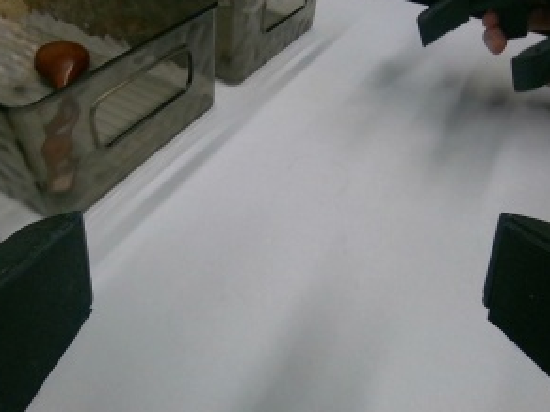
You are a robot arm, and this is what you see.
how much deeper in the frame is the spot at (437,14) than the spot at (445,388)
Around 11.9 cm, I think.
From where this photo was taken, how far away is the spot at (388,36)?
Estimated at 42.2 cm.
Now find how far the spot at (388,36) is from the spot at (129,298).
Roughly 36.5 cm in a straight line.
